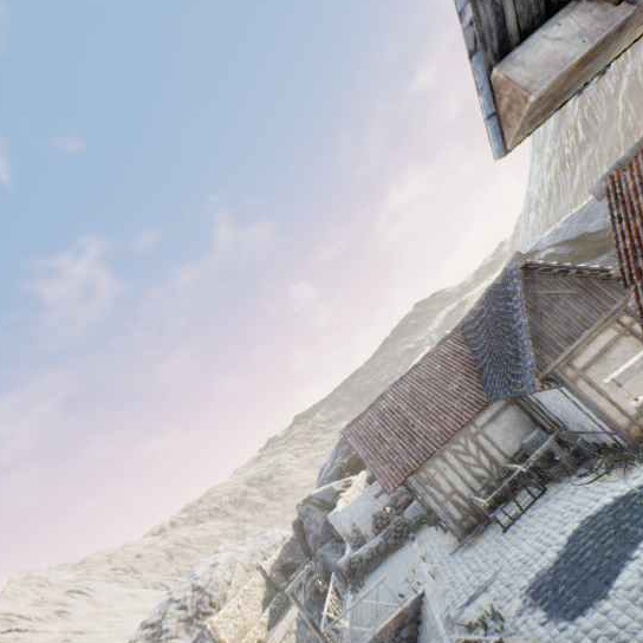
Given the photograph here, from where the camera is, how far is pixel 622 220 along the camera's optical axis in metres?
8.06

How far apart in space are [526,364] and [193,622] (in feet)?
107

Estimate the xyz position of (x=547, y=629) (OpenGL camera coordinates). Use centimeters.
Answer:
(459, -627, -754)

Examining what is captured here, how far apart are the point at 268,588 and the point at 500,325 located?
2644 centimetres

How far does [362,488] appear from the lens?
29.7 meters

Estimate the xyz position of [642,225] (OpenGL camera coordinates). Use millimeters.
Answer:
(6180, 1831, -7514)

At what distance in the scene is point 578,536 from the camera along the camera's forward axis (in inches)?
366

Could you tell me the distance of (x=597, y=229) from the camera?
25294 mm

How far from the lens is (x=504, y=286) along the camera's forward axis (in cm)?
1277

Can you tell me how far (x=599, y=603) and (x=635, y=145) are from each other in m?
8.86

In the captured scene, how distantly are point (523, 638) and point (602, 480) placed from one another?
5.07 m

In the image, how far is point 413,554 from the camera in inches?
648

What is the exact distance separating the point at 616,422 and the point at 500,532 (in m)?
5.05

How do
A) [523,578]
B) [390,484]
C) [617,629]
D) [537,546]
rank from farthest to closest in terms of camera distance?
[390,484]
[537,546]
[523,578]
[617,629]

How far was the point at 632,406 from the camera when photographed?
7203 mm

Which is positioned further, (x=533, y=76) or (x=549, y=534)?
(x=549, y=534)

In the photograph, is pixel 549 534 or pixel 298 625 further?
pixel 298 625

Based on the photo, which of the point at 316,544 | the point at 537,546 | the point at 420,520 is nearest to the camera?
the point at 537,546

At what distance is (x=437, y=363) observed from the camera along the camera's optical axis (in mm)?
17904

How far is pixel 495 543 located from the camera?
12.0 metres

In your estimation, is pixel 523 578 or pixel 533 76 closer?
pixel 533 76

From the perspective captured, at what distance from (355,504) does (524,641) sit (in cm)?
1350

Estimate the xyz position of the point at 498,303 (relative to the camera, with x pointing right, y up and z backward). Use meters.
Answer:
(6.10, 0.59, -13.25)
